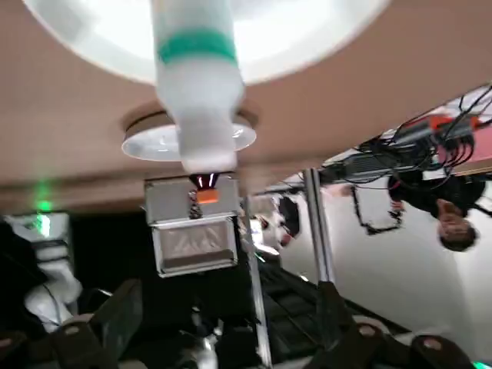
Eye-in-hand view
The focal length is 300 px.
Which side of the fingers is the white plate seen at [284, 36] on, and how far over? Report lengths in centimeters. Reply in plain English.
That's 3.3 cm to the right.

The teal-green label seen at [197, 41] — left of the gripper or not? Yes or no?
yes

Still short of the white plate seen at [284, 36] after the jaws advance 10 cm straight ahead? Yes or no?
no

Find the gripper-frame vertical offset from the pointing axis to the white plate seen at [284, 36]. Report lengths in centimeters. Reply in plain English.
The white plate seen at [284, 36] is 14.9 cm up.

